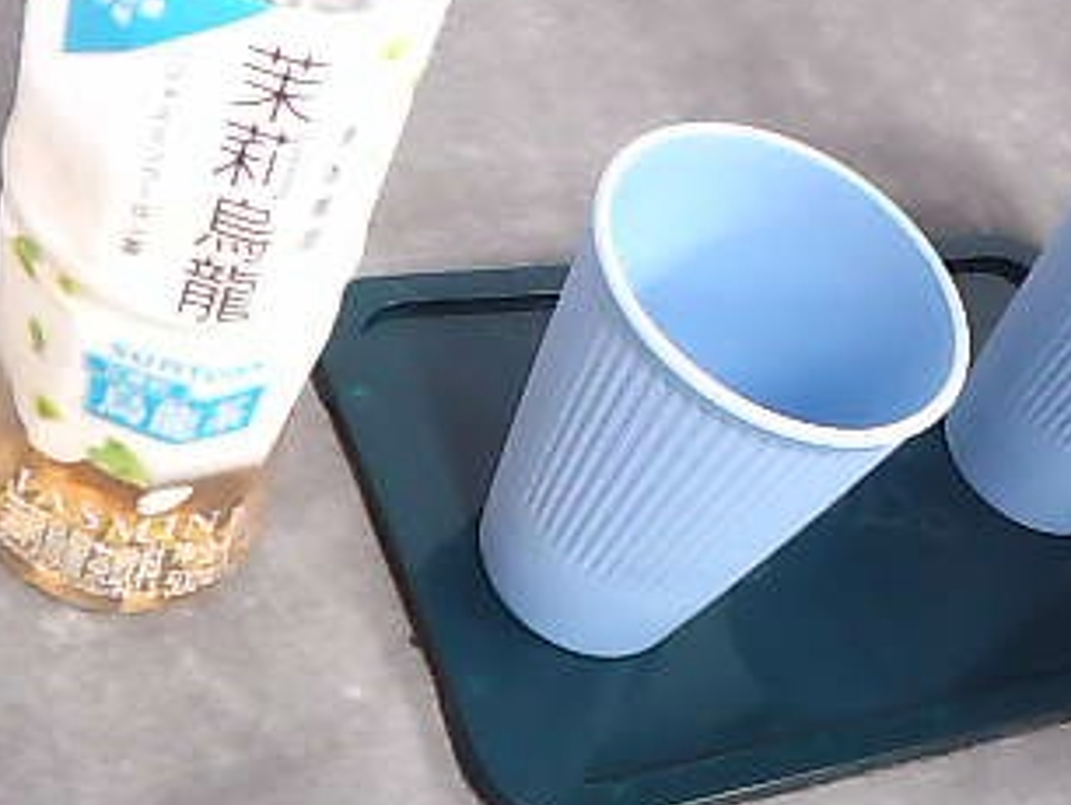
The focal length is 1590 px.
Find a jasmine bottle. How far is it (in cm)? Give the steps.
Pixel: (194, 180)
Endpoints: (3, 131), (381, 183)
Apparent size = sqrt((381 - 3)^2 + (183 - 131)^2) = 382 px
True size ≈ 6.5 cm
Distance = focal length * true size / apparent size = 1590 * 6.5 / 382 = 27.1 cm
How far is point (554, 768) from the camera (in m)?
0.373
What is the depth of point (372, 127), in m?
0.254
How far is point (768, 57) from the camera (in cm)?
56.7
